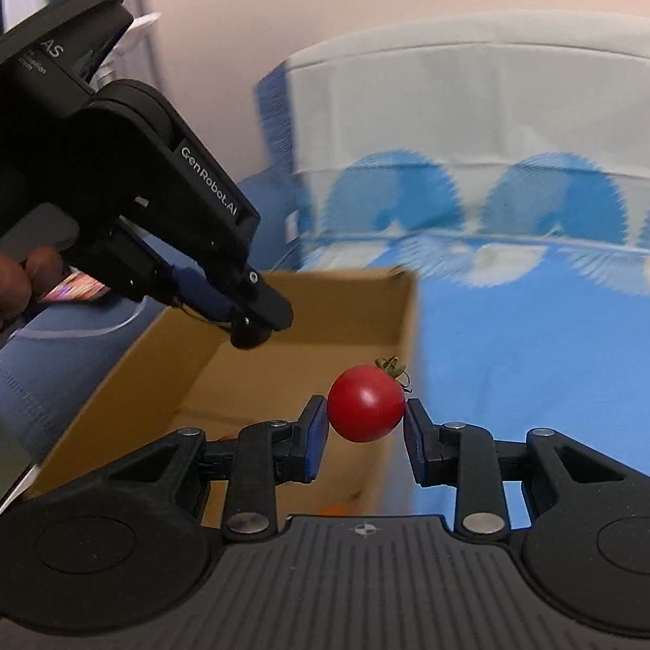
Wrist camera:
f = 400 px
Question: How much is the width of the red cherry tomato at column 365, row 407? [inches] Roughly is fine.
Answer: 1 inch

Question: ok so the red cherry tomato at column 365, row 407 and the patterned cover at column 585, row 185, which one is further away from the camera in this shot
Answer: That would be the patterned cover.

